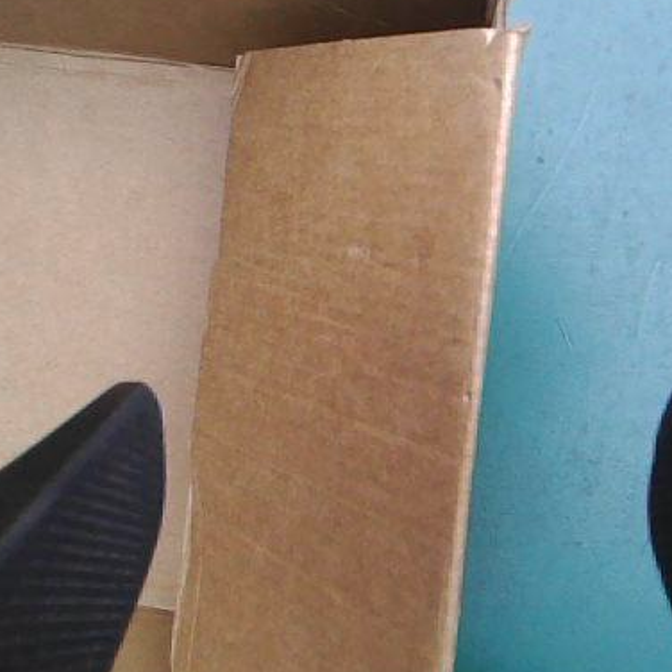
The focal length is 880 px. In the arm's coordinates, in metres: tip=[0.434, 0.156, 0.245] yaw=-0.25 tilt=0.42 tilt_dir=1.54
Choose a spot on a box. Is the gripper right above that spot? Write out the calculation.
Box: pixel (176, 143)
Spot straight below the gripper: (450, 343)
Gap right in the picture ≈ -0.090 m
Gap up in the picture ≈ 0.064 m
Picture right, in the arm's axes = (cos(yaw), sin(yaw)) = (cos(-0.25), sin(-0.25)) = (0.969, -0.247)
Picture up, in the arm's axes = (-sin(yaw), cos(yaw)) = (0.247, 0.969)
Move = gap right × picture right + gap up × picture up = -0.090 × (0.969, -0.247) + 0.064 × (0.247, 0.969) = (-0.071, 0.084) m
Target = tip + move = (0.434, 0.156) + (-0.071, 0.084) = (0.363, 0.240) m
Length of the move = √((-0.071)² + 0.084²) = 0.110 m
Lined up (within 0.02 m)? 0.110 ≥ 0.02, so no
